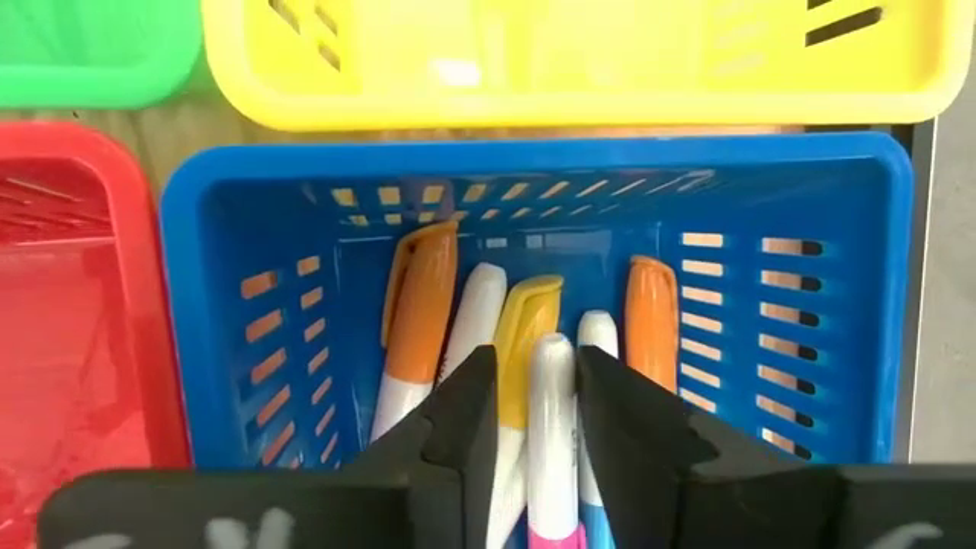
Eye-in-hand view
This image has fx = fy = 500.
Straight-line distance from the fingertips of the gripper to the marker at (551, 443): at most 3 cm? yes
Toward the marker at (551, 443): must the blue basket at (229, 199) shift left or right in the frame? right
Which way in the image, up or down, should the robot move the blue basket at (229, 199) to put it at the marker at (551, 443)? down
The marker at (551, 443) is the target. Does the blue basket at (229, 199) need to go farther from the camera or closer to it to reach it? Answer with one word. farther
